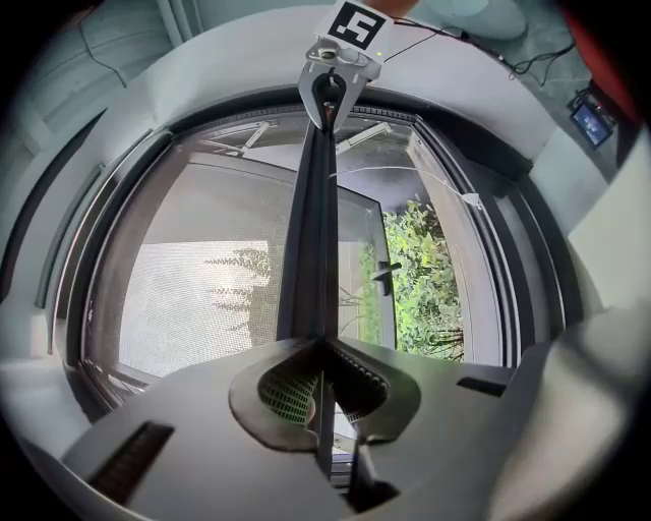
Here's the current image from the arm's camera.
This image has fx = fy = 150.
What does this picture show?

A fisheye view from a gripper shows a dark-framed window with a pane opened outward and leafy plants outside.

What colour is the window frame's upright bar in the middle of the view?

Black or very dark grey

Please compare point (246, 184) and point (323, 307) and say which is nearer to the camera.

point (323, 307)

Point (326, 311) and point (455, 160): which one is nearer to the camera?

point (326, 311)

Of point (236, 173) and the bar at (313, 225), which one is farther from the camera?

point (236, 173)

